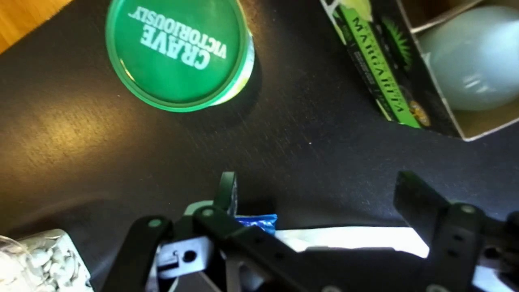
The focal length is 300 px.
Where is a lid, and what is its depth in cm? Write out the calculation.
Location: (177, 39)
Opposite edges: (109, 55), (245, 55)
Size in the image = 245 - 109 = 136 px
Physical size ≈ 8.3 cm
Depth = focal length × physical size / size in the image = 300 × 8.3 / 136 = 18.3 cm
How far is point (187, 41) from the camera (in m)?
0.180
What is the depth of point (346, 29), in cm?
20.5
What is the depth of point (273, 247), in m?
0.088
